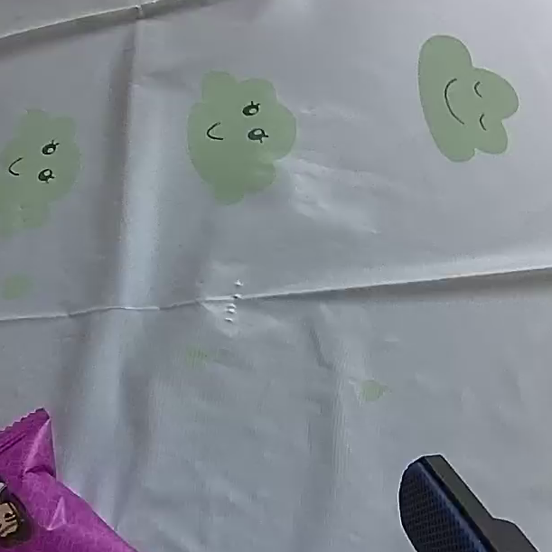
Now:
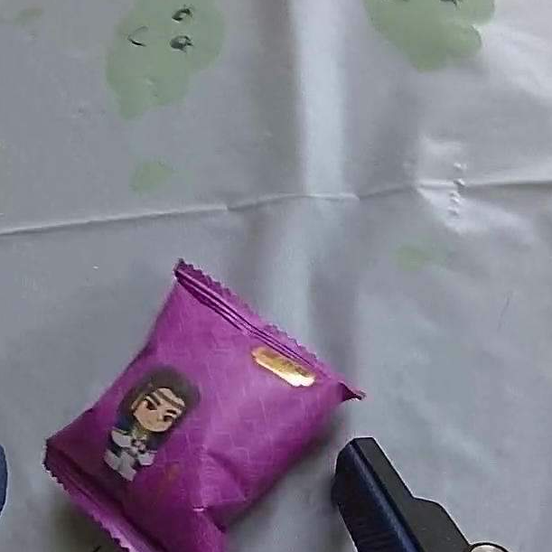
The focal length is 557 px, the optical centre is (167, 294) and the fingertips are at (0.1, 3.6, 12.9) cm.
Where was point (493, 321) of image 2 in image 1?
[254, 402]
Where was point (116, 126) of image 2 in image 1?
out of view
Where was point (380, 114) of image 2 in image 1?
[186, 240]
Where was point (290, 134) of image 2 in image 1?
[116, 257]
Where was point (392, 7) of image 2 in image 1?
[209, 146]
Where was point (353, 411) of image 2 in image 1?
[150, 468]
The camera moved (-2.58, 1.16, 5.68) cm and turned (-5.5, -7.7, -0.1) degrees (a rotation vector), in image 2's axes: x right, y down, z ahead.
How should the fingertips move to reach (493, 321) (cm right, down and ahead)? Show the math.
In image 1: (254, 402)
Lens distortion: too large to triangulate
Estimated depth ≈ 11.4 cm
Right of the camera ≈ 7.6 cm
Down from the camera ≈ 0.6 cm
From the fingertips = (right, down, depth) − fingertips = (7.6, 0.6, 11.4) − (0.1, 3.6, 12.9) = (7.5, -3.0, -1.5) cm
Between the fingers? no
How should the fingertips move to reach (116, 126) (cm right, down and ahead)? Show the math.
In image 1: out of view, so can't triangulate
Estimated depth ≈ 17.5 cm
Right of the camera ≈ -1.6 cm
Down from the camera ≈ -5.5 cm
From the fingertips = (right, down, depth) − fingertips = (-1.6, -5.5, 17.5) − (0.1, 3.6, 12.9) = (-1.7, -9.1, 4.6) cm
Between the fingers? no
